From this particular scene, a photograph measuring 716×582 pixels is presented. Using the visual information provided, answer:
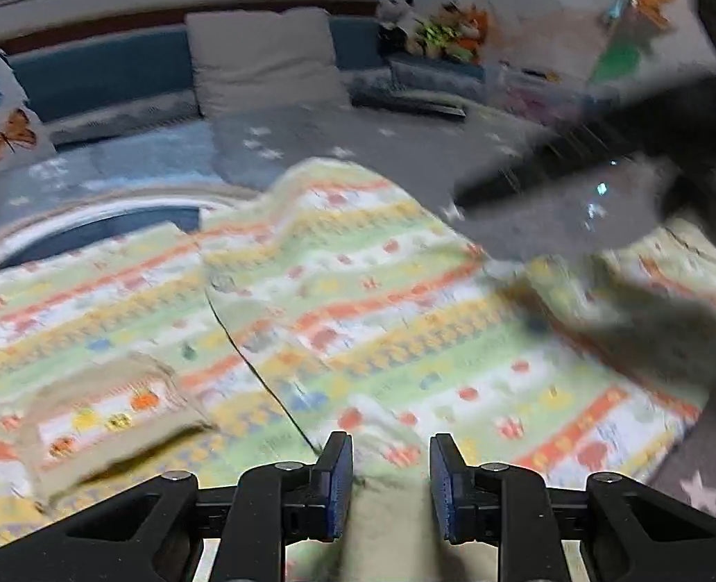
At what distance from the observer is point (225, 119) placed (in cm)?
62.5

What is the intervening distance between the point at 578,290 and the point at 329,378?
173 millimetres

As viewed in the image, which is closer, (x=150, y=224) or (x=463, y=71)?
(x=150, y=224)

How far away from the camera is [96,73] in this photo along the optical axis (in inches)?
61.29

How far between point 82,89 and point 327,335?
1.78 meters

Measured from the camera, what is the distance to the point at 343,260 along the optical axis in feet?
1.04

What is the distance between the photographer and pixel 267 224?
0.36m

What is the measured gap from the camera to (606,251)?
13.49 inches

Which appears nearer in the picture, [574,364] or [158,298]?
[574,364]

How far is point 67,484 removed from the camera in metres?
0.16

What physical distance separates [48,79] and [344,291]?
175.5 cm

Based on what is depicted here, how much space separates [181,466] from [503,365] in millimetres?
153

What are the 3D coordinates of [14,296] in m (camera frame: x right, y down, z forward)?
(-0.224, 0.000, 0.281)

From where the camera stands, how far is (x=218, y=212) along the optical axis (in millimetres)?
383

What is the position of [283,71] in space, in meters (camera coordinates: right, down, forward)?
(-0.292, -0.836, 1.828)

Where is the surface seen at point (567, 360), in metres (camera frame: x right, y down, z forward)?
(0.105, 0.035, 0.243)

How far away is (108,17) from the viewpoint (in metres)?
1.72

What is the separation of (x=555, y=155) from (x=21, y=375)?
270 millimetres

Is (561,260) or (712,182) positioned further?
(561,260)

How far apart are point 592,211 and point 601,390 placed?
256 mm

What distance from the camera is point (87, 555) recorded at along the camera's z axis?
0.06 meters

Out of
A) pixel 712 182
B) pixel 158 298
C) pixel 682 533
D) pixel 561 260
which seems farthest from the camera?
pixel 561 260

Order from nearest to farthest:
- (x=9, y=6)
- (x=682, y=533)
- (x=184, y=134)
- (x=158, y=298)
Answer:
1. (x=682, y=533)
2. (x=158, y=298)
3. (x=184, y=134)
4. (x=9, y=6)
